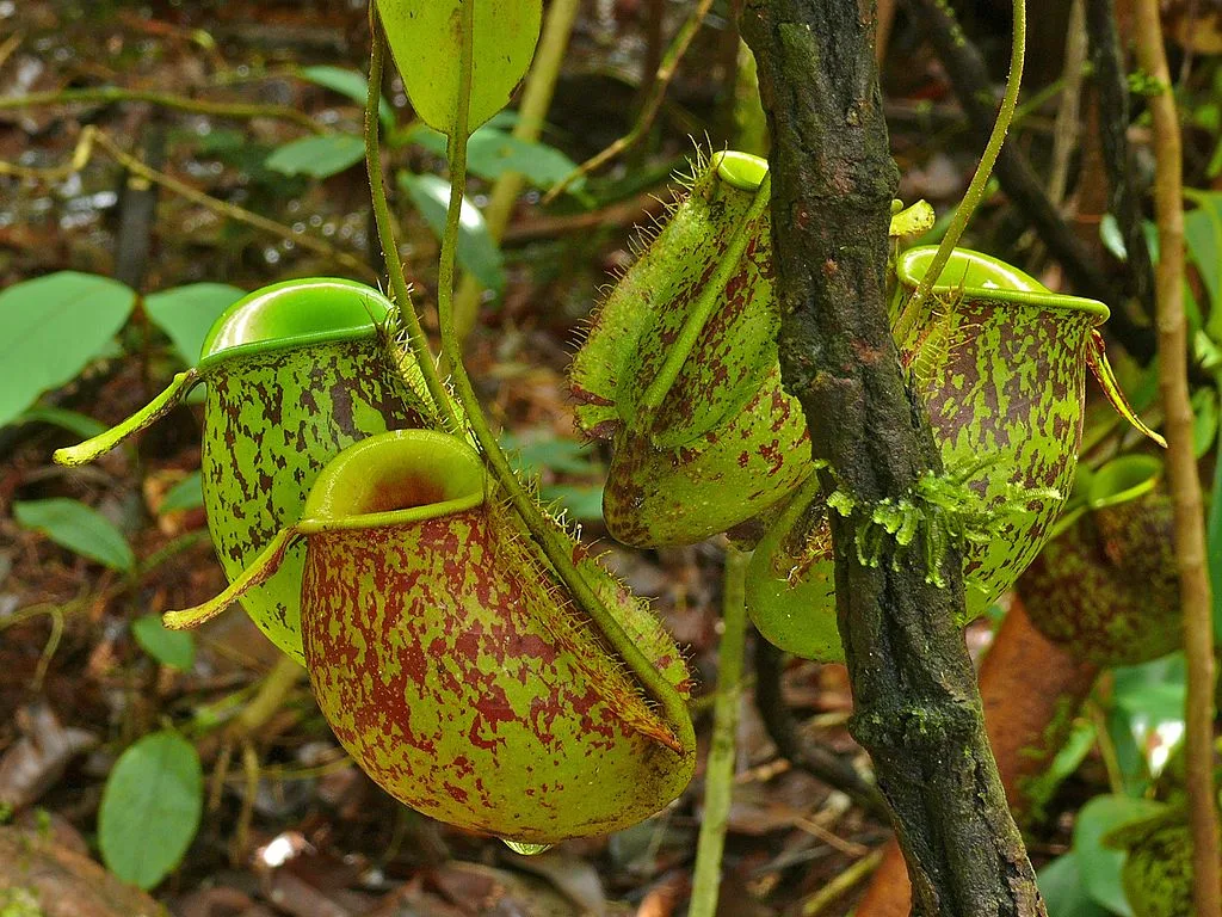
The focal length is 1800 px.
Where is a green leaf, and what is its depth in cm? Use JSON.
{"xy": [503, 155], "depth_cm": 50.6}
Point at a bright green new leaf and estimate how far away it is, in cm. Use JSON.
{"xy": [150, 808], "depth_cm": 52.0}
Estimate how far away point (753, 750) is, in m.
0.688
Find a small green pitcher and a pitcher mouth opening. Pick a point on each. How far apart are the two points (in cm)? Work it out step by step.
Small green pitcher: pixel (470, 651), depth ≈ 27.0 cm
Pitcher mouth opening: pixel (991, 283), depth ≈ 29.8 cm
Gap across the image ≈ 10.2 cm
Depth gap = 29.8 − 27.0 = 2.8 cm
Straight-line distance = √(gap across the image² + depth gap²) = √(10.2² + 2.8²) = 10.6 cm
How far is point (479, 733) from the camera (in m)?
0.270
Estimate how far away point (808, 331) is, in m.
0.239
